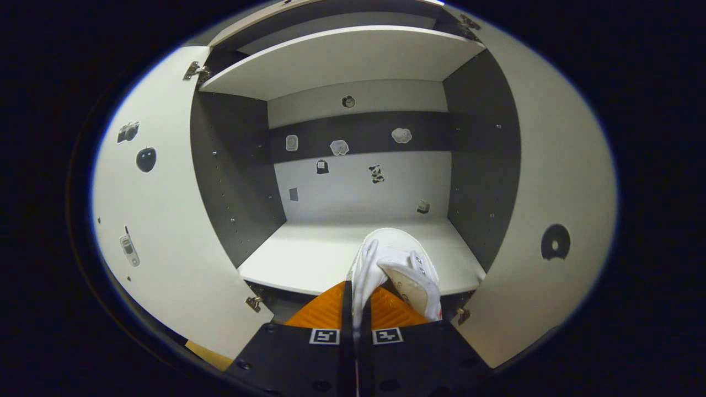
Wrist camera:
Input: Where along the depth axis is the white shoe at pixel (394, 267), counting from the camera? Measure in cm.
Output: Roughly 13 cm.
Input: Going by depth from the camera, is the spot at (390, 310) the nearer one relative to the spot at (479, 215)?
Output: Yes.
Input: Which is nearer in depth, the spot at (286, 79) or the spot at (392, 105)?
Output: The spot at (286, 79).
